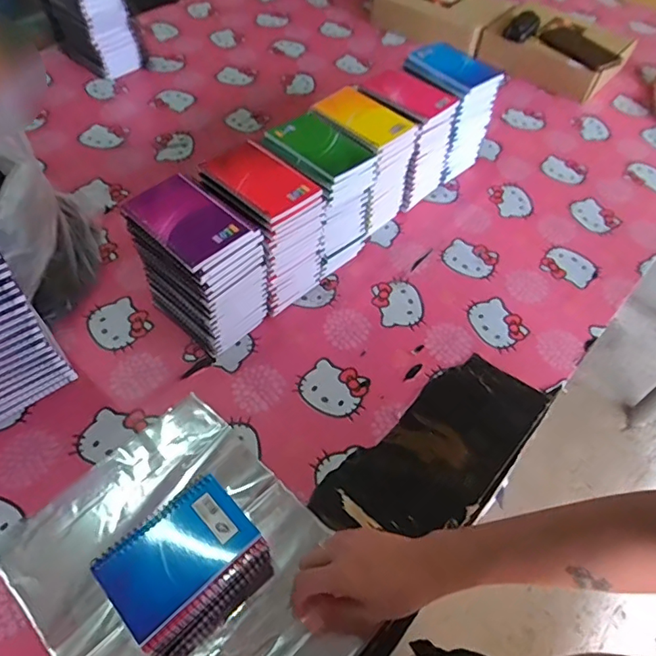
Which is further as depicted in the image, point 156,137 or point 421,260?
point 156,137

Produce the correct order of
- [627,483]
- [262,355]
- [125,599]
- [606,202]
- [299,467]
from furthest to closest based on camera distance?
1. [627,483]
2. [606,202]
3. [262,355]
4. [299,467]
5. [125,599]

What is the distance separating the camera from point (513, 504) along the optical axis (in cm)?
157.0

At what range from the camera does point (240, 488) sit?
0.567 meters

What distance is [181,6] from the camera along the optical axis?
131.9 centimetres

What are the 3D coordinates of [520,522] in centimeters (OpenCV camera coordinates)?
(16.9, 17.1, 45.2)

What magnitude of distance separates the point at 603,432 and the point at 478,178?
1188 mm

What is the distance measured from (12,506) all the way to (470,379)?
0.552 m

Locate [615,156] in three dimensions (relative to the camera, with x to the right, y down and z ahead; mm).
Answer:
(572, -341, 1022)

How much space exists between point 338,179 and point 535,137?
0.621 m

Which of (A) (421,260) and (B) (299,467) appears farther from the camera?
(A) (421,260)

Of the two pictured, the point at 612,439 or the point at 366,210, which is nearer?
the point at 366,210

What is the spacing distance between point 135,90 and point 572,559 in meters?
1.107

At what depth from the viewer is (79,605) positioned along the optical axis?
494 millimetres

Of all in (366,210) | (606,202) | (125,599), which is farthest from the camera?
(606,202)

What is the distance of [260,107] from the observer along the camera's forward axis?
1.045 meters

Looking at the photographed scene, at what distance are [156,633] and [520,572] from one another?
0.313 m

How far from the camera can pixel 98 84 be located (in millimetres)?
1054

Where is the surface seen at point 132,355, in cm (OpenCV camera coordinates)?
(-25.3, 3.6, 66.6)

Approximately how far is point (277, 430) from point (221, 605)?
0.636ft

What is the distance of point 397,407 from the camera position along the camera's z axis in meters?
0.640

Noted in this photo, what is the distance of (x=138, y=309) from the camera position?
27.95 inches

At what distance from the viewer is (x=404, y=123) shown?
0.723m
